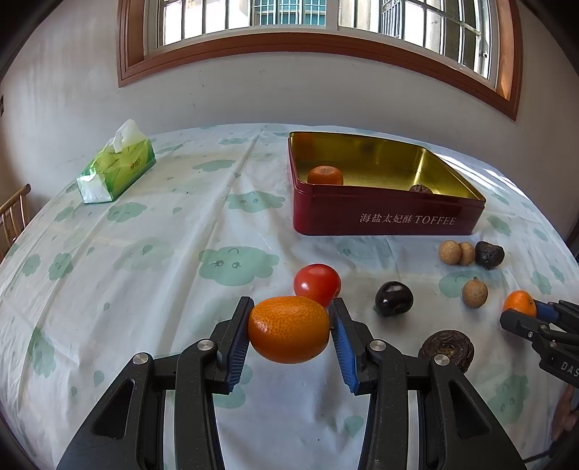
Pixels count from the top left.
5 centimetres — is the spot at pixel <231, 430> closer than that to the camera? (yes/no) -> No.
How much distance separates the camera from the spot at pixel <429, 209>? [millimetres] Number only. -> 189
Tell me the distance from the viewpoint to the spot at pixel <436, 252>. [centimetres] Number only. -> 19.2
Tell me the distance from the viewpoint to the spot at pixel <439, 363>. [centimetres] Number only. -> 6.2
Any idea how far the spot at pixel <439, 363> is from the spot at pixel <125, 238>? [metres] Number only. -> 0.280
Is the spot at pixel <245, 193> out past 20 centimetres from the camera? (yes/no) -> Yes.
